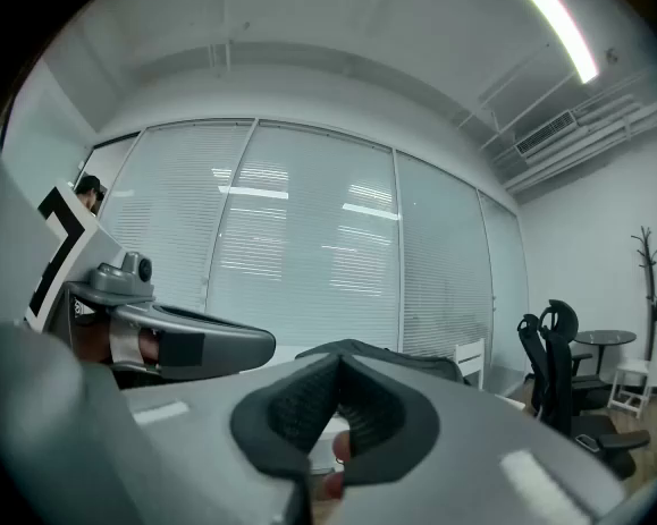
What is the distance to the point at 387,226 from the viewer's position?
3.555 ft

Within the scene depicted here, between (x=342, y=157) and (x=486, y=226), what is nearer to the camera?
(x=342, y=157)

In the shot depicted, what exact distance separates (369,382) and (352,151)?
144.0cm

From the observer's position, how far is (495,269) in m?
1.242

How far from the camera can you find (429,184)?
1.272m

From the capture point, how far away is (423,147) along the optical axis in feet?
4.459

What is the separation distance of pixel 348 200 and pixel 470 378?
65.59 inches

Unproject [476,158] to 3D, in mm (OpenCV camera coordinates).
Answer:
(1860, -1391, 1576)

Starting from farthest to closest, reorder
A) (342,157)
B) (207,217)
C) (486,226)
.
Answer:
(486,226) > (342,157) > (207,217)

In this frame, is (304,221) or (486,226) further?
(486,226)

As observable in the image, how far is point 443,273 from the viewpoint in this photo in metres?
1.099

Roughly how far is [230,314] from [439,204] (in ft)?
5.518

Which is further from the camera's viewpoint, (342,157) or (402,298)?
(342,157)

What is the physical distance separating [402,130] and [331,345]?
189.4 centimetres

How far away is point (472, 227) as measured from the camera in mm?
1281

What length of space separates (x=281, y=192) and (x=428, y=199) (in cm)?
111.6

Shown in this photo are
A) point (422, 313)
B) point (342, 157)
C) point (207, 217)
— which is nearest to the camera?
point (207, 217)

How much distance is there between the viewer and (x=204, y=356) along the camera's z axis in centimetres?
7.6

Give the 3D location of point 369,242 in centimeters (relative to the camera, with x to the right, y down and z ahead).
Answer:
(25.1, -12.8, 103.3)

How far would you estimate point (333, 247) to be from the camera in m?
0.982

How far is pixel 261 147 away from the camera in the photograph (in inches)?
41.09

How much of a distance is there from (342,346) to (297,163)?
1111 mm

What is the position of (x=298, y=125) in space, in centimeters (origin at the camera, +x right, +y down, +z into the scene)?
(-24.1, -106.0, 113.3)
